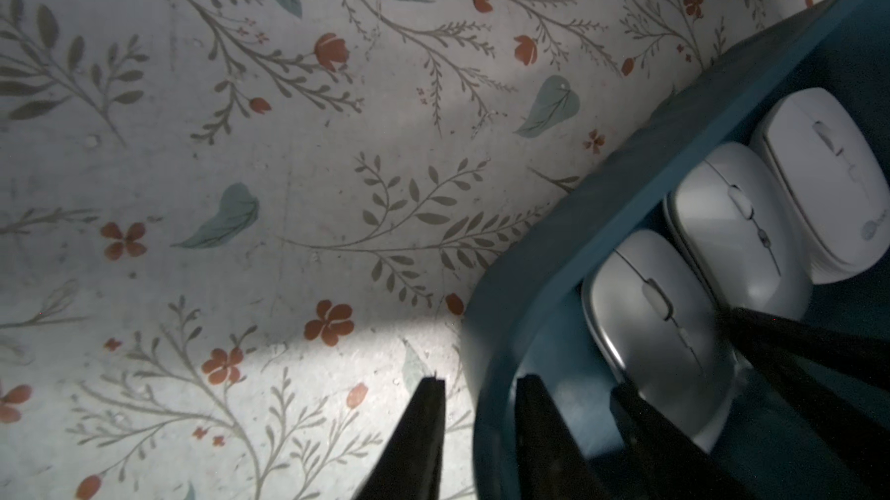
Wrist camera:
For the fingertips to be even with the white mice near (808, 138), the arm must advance 3 inches.
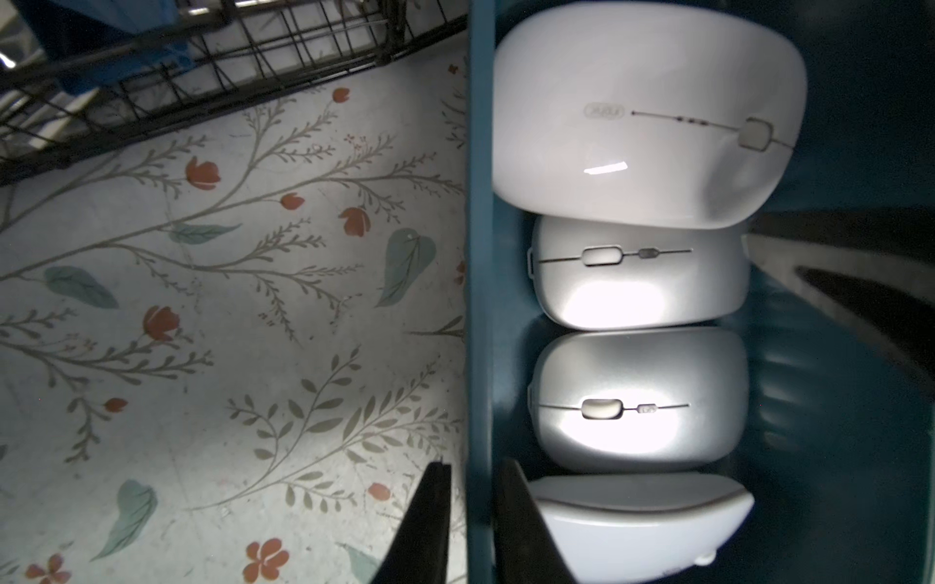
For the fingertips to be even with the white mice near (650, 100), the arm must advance 2 inches.
